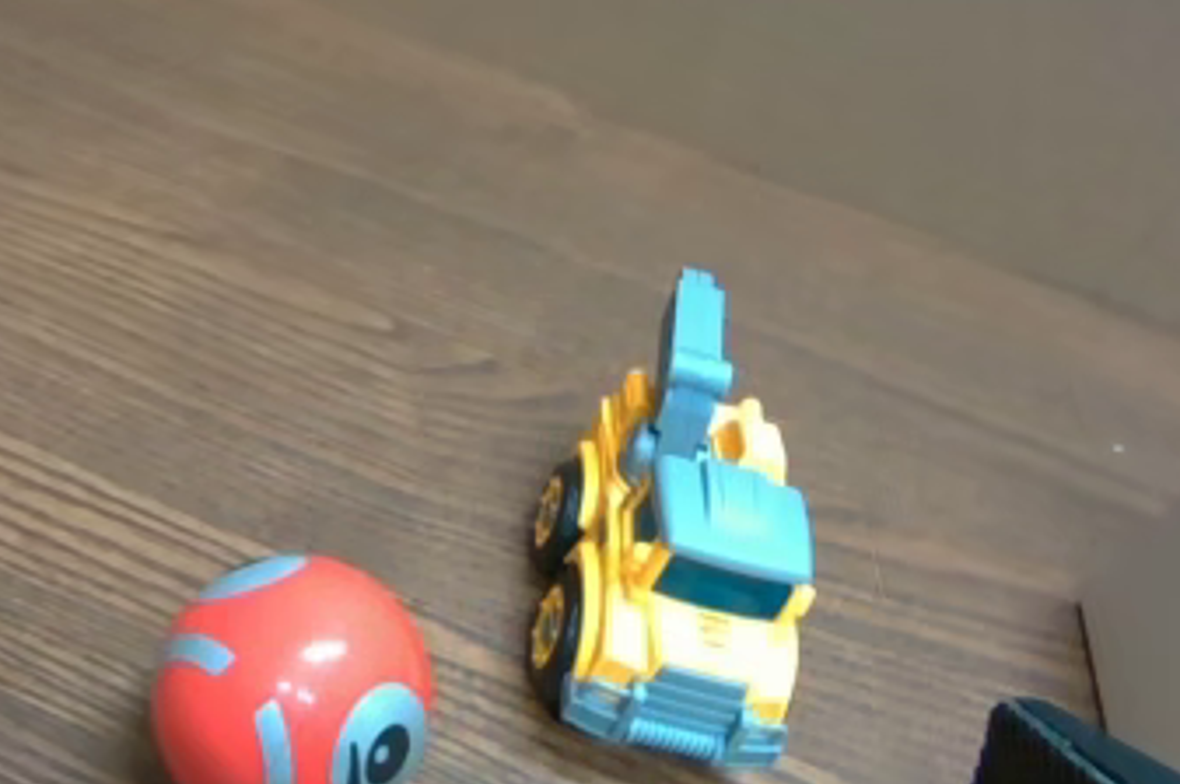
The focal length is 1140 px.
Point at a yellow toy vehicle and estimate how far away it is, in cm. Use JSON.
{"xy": [670, 523], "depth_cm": 27.0}
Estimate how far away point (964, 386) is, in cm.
48.9
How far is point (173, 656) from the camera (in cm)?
23.0
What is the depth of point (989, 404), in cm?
48.4
